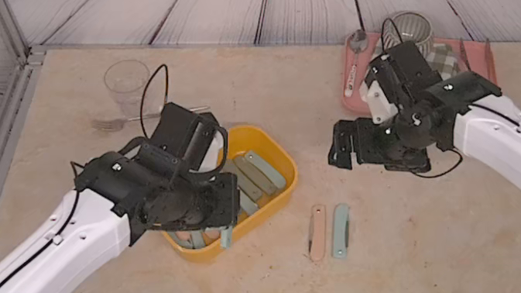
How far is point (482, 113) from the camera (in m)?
0.598
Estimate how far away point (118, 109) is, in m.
1.103
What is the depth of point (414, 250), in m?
0.941
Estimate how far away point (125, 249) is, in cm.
55.0
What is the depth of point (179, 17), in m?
1.216
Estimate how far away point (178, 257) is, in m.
0.932
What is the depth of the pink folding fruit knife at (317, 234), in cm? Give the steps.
Actual span: about 9.7 cm
Edges: (317, 205), (317, 264)
Apparent span = 264 - 205 = 59 px
Focal length: about 580 px
Depth = focal length * actual span / apparent span = 580 * 9.7 / 59 = 95.4 cm
